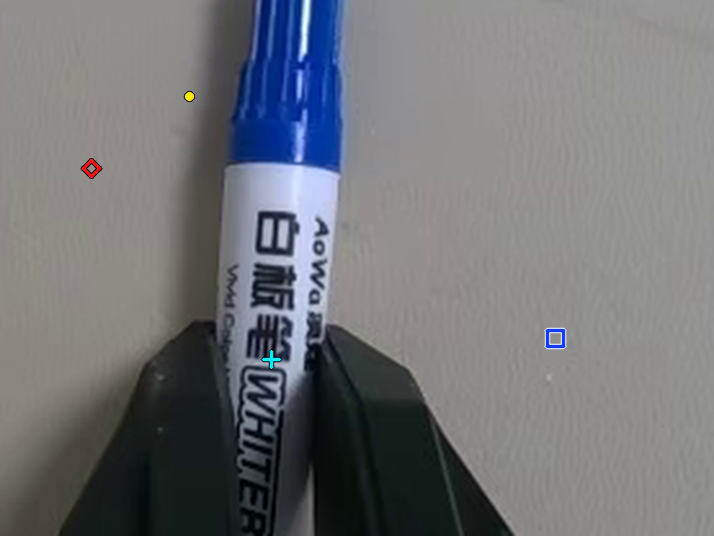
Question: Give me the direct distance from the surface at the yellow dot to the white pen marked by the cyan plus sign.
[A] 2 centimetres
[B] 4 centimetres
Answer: B

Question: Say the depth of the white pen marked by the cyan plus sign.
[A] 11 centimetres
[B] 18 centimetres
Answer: A

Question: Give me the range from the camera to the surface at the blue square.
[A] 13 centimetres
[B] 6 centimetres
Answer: A

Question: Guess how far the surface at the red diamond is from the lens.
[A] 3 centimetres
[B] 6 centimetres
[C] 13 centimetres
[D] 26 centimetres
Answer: C

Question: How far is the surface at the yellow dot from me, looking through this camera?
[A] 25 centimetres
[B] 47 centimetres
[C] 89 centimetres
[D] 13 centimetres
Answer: D

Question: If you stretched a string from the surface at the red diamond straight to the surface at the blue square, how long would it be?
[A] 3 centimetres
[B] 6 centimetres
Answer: B

